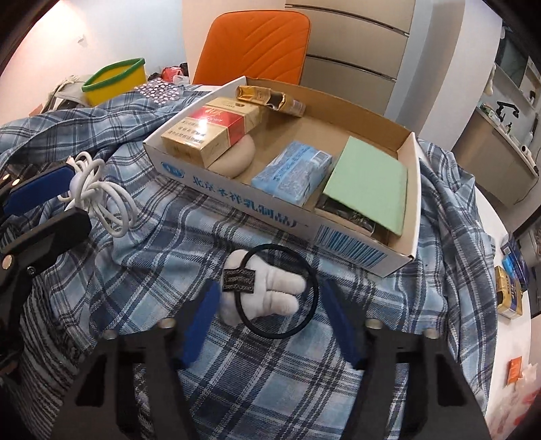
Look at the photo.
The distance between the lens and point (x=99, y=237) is 14 cm.
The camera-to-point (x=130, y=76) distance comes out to 23 cm.
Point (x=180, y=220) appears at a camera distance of 16 cm.
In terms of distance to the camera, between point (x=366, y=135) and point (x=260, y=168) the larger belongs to point (x=366, y=135).
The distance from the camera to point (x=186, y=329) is 7 cm.
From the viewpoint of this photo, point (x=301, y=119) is 24 cm away.
